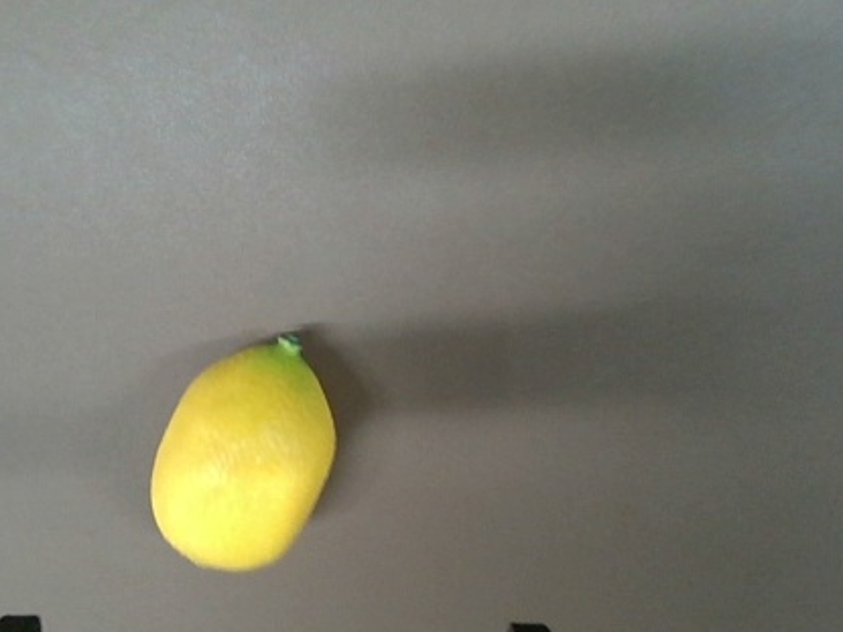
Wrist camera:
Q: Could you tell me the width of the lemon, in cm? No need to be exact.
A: around 6 centimetres
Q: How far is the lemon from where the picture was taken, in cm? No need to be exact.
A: around 28 centimetres
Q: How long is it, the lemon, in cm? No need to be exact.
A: around 9 centimetres
